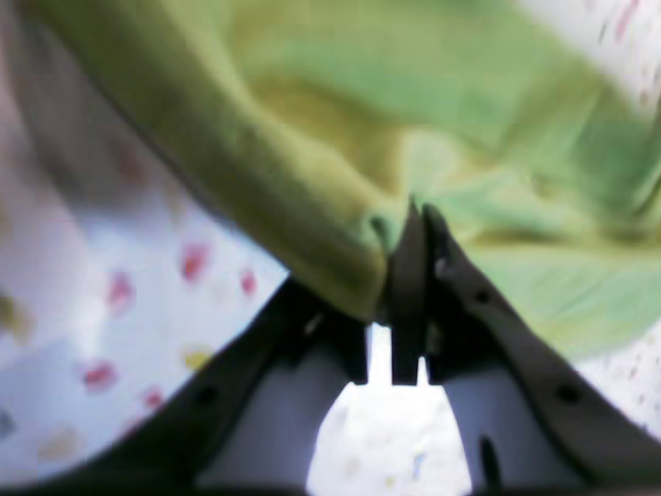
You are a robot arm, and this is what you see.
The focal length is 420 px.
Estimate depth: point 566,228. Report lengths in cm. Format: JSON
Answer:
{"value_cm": 20.0}
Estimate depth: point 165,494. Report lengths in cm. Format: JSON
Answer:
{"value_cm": 4.2}
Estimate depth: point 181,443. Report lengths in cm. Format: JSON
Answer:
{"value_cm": 5.8}
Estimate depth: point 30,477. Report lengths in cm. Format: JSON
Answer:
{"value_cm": 13.6}
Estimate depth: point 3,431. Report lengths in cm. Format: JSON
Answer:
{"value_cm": 13.2}
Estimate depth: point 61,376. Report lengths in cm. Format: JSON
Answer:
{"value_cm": 13.5}
